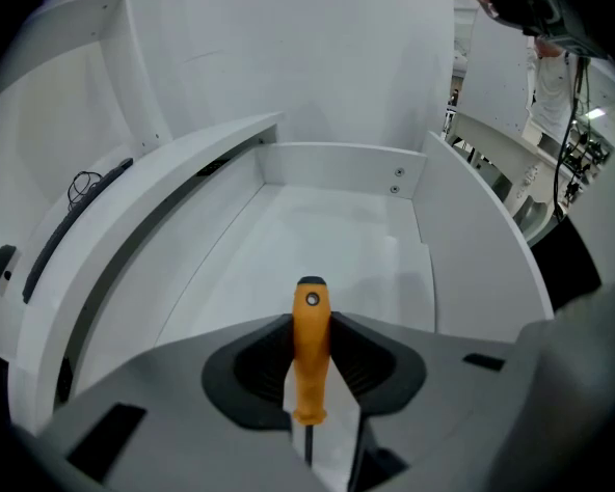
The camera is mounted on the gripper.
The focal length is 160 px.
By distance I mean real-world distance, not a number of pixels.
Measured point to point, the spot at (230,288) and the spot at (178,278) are 7.1 centimetres apart.
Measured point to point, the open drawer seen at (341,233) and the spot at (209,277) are 17.9 centimetres apart.
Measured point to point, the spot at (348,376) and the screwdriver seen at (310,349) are 3.3 centimetres apart.
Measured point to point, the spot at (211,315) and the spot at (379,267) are 19.0 centimetres apart.
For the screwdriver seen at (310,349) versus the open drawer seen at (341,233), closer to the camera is the screwdriver.
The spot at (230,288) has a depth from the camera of 16.7 centimetres.
